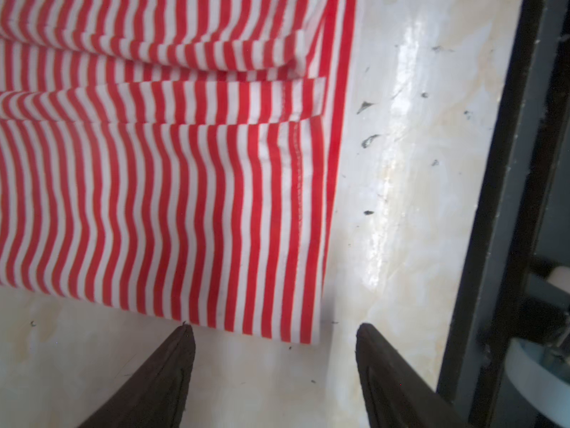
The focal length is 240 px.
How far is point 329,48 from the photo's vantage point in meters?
0.10

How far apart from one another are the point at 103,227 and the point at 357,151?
0.448 ft

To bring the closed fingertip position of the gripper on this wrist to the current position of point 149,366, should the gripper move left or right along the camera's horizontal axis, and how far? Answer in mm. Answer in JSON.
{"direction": "left", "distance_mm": 34}

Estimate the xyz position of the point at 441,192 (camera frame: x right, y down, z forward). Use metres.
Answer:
(0.071, -0.009, 0.113)

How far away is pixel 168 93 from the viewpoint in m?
0.11

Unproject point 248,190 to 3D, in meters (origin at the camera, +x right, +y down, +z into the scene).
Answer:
(-0.018, -0.011, 0.117)

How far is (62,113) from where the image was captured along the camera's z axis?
0.376 feet

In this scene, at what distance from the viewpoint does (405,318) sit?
0.405ft

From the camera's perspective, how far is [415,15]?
0.10 m

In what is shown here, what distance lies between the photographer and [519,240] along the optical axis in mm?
114

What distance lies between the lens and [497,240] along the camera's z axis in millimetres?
114

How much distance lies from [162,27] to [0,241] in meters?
0.14

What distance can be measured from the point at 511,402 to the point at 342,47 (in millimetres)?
176

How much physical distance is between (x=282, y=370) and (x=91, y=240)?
0.407ft

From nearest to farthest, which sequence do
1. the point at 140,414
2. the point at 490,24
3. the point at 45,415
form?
the point at 140,414, the point at 490,24, the point at 45,415

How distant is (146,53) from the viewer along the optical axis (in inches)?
4.19

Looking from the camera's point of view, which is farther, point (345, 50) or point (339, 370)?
point (339, 370)

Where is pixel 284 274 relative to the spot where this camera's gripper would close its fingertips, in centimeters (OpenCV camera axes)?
(0.6, -2.0, 2.7)

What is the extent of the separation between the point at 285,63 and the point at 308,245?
7.9cm

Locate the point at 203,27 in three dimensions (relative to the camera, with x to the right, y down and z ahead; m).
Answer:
(-0.038, -0.080, 0.105)

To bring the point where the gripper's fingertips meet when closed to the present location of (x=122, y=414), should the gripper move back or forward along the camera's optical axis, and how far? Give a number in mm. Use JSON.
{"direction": "back", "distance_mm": 40}

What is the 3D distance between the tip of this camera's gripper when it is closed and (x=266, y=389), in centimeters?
5.7

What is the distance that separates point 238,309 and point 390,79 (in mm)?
125

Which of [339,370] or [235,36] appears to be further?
[339,370]

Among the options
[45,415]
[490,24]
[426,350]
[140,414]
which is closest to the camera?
[140,414]

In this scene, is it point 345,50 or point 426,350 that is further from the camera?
point 426,350

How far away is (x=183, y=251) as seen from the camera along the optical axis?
0.12 meters
